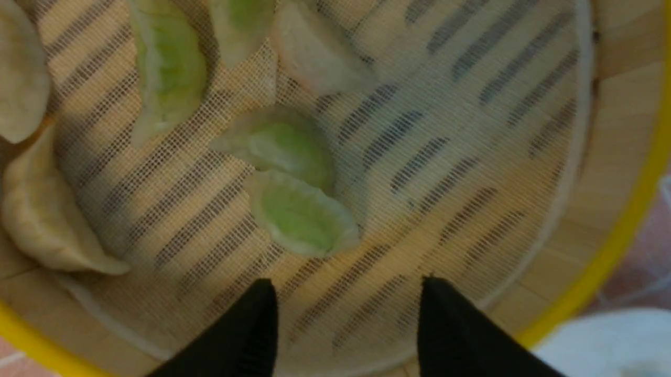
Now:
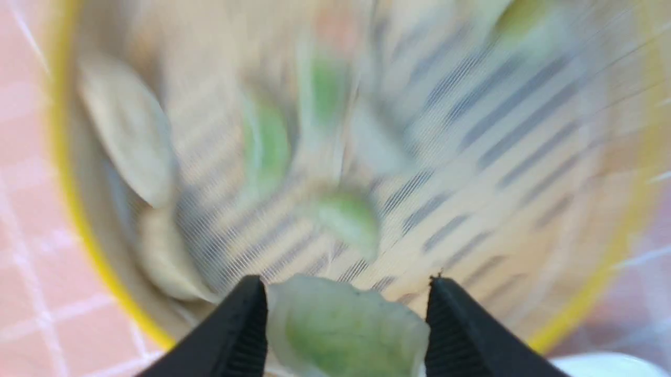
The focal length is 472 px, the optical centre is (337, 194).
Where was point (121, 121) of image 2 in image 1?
out of view
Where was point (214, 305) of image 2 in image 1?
[116, 276]
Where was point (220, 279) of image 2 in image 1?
[126, 241]
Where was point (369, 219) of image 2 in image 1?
[319, 151]
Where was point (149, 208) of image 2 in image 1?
[11, 147]
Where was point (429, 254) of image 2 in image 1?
[400, 192]
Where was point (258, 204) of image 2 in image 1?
[167, 136]
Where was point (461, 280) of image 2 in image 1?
[442, 223]
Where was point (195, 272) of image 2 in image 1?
[86, 233]
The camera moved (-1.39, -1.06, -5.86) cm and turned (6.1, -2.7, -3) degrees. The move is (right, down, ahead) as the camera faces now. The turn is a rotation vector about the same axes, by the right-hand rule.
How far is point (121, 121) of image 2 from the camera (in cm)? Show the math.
In image 1: out of view, so can't triangulate
Depth by eye ~ 22.0 cm
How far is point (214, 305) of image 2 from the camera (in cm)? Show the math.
In image 1: (116, 276)
Lens distortion: small
Corrected for the turn = (116, 276) rotated by (-6.1, 2.7, 3) degrees = (133, 315)
Parallax in x = 133 - 214 = -81 px
Pixels from centre = 133 - 337 = -204 px
Depth = (focal length * move right - pixels from centre * move ahead) / parallax = (472 * (-1.39) - (-204) * (-5.86)) / (-81) = (-656.08 - 1195.44) / (-81) = -1851.52 / (-81) = 22.9 cm
